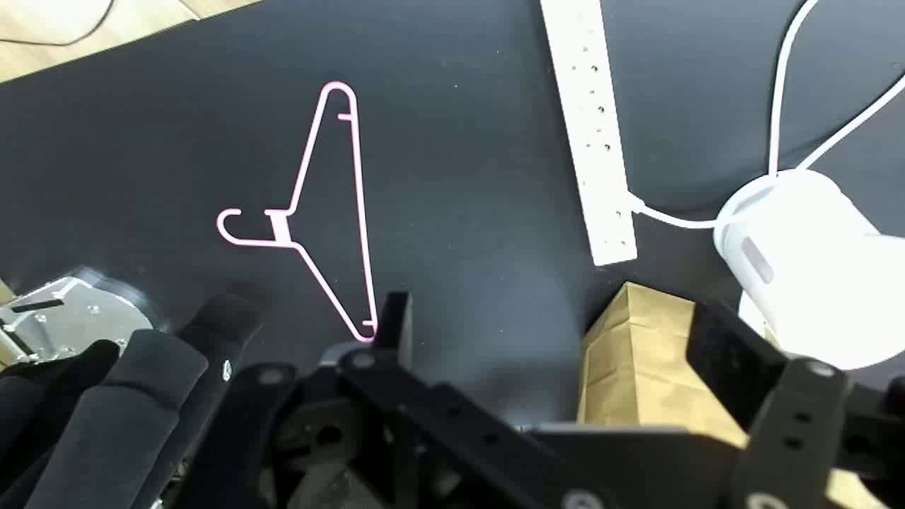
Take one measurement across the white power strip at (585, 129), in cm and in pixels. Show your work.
Real size ≈ 5.3 cm
Endpoints: (567, 133), (618, 123)
Apparent size = sqrt((618 - 567)^2 + (133 - 123)^2) = 52 px
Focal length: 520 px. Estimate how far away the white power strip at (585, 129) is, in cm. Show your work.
Distance from the camera = focal length * real size / apparent size = 520 * 5.3 / 52 = 53.0 cm
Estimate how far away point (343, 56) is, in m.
0.550
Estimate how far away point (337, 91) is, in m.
0.572
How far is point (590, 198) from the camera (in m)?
0.590
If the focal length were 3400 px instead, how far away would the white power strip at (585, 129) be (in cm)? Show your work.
Distance from the camera = focal length * real size / apparent size = 3400 * 5.3 / 52 = 346.5 cm
